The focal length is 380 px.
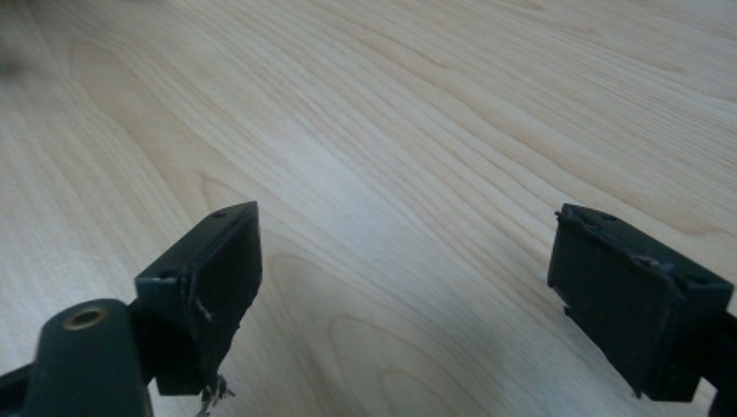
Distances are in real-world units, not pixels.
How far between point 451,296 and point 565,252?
4.5cm

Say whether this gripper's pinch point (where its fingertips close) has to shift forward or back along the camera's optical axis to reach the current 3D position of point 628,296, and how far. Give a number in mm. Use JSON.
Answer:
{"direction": "back", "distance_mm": 42}

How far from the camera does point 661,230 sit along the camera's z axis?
14.2 centimetres

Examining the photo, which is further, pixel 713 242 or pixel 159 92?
pixel 159 92

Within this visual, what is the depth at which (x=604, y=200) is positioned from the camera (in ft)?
0.490

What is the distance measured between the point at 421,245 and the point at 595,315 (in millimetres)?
63

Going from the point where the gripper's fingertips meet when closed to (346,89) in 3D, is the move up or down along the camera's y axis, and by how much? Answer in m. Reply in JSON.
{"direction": "up", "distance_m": 0.064}

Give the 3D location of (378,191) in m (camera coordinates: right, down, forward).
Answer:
(0.004, -0.006, 0.147)

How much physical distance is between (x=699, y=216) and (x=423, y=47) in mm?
147

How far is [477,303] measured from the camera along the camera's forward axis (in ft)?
0.402

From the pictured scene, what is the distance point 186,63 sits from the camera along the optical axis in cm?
18.9

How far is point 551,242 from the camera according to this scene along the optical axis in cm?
13.7

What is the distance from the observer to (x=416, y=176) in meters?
0.152

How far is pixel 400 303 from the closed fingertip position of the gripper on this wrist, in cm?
2.6

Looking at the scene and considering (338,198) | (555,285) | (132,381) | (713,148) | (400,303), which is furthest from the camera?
(713,148)

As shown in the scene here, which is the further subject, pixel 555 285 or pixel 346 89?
pixel 346 89

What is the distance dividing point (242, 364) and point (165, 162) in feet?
0.289

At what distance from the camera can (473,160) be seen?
158 millimetres

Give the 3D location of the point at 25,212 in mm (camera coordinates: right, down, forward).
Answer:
(-123, 2, 134)

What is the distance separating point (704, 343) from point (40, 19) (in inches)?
11.79

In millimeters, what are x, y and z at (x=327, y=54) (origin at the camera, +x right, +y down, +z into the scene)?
(-21, -80, 198)

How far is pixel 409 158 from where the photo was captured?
0.517 ft

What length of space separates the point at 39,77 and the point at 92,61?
0.023 meters

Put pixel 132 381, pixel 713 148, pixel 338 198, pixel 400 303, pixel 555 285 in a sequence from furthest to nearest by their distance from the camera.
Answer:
pixel 713 148, pixel 338 198, pixel 400 303, pixel 555 285, pixel 132 381

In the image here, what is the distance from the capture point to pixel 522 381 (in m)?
0.109

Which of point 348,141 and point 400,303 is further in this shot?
point 348,141

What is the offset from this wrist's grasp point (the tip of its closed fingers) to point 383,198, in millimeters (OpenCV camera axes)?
(-3, -10, 33)
